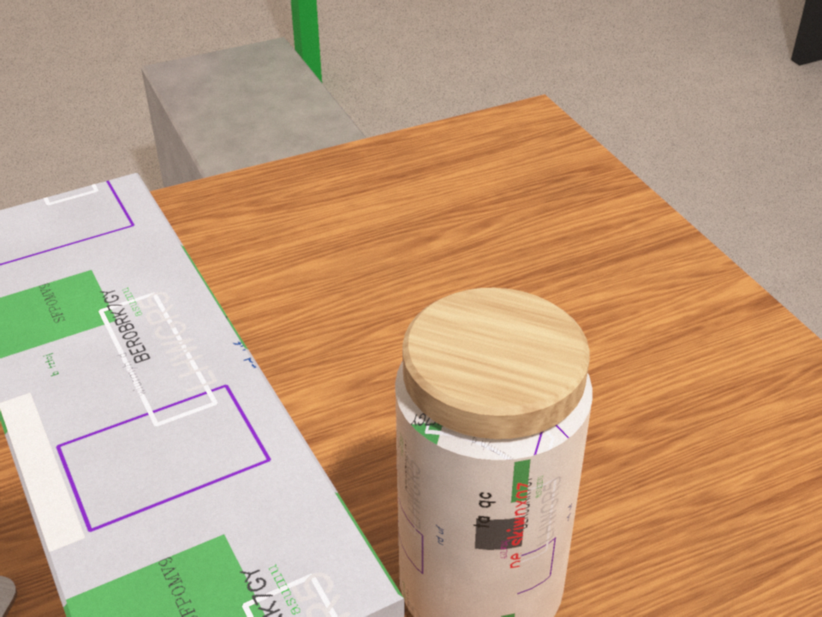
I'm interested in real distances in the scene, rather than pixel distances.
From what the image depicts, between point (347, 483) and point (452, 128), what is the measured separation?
0.321 meters

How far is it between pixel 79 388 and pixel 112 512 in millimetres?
37

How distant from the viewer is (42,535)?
0.200 metres

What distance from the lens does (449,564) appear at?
39.0 centimetres

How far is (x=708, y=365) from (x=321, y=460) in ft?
0.683

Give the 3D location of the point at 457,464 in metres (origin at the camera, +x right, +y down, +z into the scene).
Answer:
(0.016, 0.052, 0.353)

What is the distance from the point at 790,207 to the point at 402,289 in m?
1.837

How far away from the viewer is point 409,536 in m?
0.402

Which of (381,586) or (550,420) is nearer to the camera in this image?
(381,586)

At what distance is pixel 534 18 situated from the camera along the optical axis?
115.38 inches

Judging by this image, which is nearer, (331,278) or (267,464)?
(267,464)

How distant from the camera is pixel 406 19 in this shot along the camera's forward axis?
9.618 feet

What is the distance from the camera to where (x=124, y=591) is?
0.190 meters

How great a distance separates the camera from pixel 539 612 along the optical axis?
0.416 meters

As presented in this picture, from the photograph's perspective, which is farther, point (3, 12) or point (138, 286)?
point (3, 12)

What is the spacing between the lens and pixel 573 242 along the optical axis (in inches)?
24.97

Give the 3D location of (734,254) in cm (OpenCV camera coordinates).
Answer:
(64.7, -10.9, 211.9)

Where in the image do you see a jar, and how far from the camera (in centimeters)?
[489,453], 34.7 centimeters
